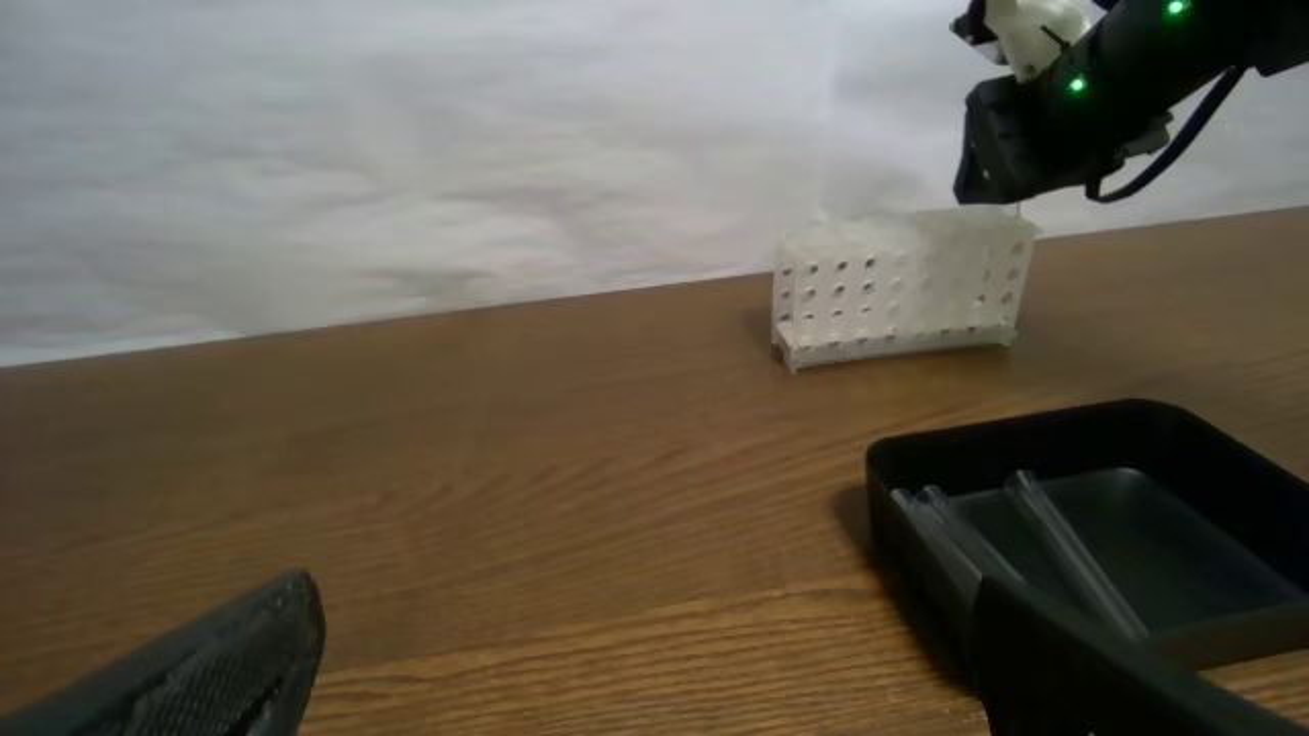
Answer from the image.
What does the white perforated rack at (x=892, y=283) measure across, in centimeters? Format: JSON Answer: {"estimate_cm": 10.1}
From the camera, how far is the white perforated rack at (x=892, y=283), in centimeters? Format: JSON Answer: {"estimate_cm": 47.5}
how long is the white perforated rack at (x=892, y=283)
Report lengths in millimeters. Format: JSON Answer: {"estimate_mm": 190}
